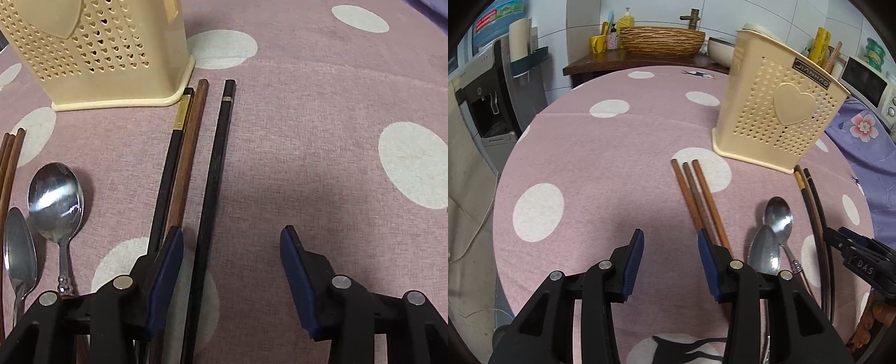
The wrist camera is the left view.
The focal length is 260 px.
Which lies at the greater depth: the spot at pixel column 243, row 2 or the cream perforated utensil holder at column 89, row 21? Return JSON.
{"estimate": "spot at pixel column 243, row 2"}
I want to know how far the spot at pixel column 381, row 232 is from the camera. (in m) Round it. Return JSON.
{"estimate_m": 0.12}
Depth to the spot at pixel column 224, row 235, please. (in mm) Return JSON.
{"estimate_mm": 134}
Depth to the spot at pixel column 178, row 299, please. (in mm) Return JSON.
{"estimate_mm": 120}
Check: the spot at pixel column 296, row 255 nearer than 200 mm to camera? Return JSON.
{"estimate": true}
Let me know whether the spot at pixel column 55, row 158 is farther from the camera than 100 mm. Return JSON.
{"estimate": true}
